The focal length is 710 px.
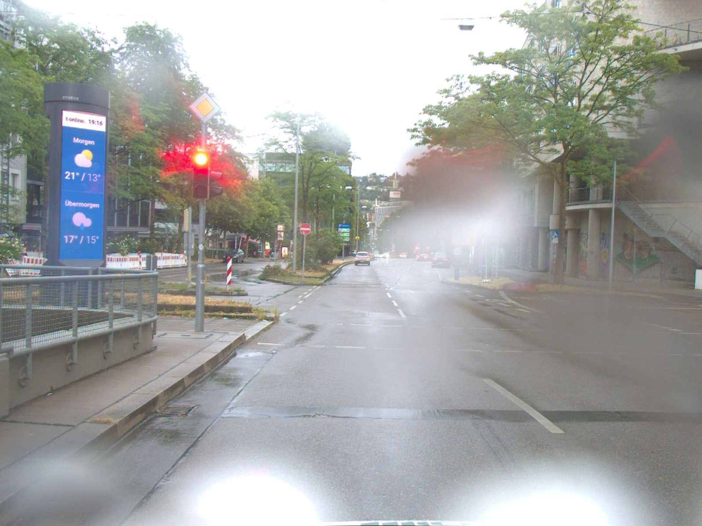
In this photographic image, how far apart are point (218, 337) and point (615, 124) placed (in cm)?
3080

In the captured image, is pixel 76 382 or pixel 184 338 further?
pixel 184 338

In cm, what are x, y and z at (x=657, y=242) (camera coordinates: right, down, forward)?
(1850, -118, 4198)

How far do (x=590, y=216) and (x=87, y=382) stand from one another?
4245 centimetres

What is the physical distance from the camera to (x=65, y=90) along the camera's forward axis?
53.6ft

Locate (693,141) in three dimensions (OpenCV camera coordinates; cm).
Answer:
(2080, -704, 4213)

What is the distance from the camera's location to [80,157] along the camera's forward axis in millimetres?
16728

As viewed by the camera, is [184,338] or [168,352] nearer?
[168,352]

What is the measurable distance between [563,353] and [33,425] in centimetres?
854

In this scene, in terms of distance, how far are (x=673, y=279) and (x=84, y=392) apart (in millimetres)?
40210

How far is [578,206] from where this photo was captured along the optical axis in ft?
156

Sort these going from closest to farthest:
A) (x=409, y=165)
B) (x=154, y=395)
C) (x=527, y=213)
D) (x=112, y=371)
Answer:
1. (x=154, y=395)
2. (x=112, y=371)
3. (x=409, y=165)
4. (x=527, y=213)

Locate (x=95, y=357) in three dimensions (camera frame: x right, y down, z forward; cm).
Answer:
(-290, 103, 818)

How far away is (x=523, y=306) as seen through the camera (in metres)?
25.0

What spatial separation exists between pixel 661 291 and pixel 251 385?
99.3ft

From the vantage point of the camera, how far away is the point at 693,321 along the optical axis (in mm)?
19203

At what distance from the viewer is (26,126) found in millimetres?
34363

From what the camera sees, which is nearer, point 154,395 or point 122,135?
point 154,395

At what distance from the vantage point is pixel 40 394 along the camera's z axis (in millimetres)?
6778

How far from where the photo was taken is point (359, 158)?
158 feet

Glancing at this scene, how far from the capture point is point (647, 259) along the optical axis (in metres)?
42.7

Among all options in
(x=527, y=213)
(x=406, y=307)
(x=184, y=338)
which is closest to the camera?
(x=184, y=338)

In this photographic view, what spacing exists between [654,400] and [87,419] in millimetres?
5962
